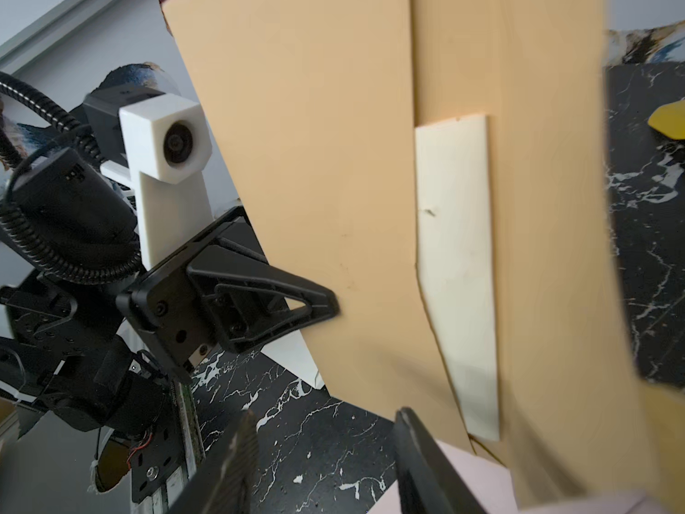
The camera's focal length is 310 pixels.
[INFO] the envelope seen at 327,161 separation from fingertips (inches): 3.2
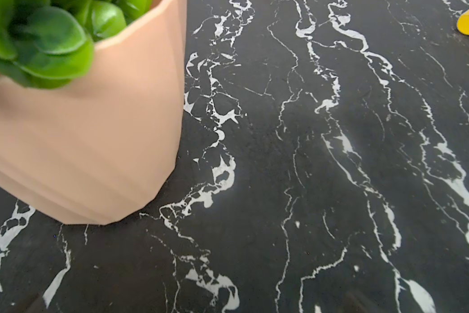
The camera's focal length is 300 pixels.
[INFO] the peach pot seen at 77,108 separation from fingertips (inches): 2.9
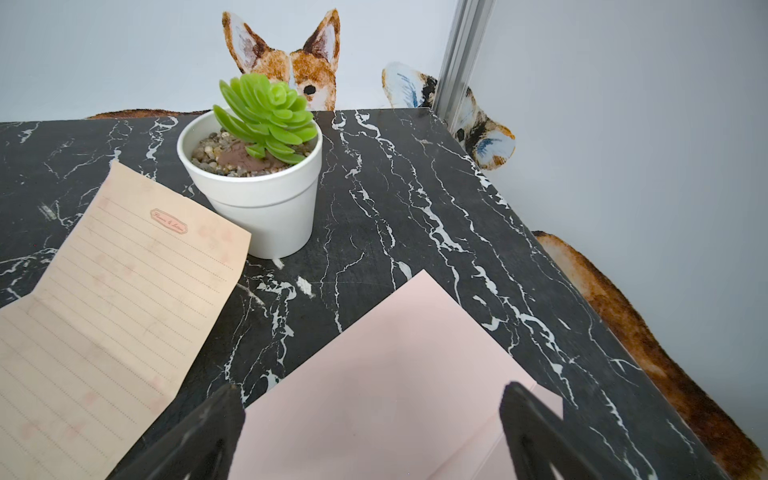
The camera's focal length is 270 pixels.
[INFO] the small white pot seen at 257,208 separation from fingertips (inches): 5.0
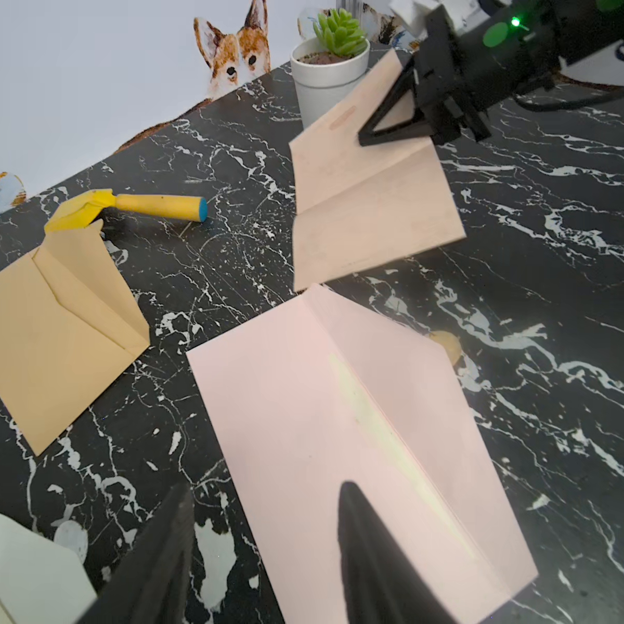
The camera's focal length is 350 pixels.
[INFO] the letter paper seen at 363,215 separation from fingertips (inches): 10.1
